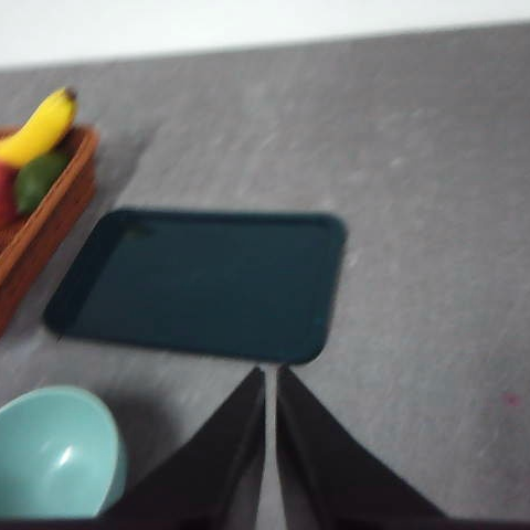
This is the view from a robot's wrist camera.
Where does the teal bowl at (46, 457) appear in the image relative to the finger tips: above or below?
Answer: below
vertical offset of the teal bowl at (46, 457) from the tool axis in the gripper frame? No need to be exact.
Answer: down: 0.19m
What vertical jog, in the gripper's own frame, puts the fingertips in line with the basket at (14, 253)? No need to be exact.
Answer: down: 0.08m
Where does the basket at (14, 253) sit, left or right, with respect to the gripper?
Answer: left
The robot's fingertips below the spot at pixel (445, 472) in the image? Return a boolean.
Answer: false
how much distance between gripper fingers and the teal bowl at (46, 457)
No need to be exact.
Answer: about 0.31m
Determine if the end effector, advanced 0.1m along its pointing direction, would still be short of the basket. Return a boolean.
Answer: true
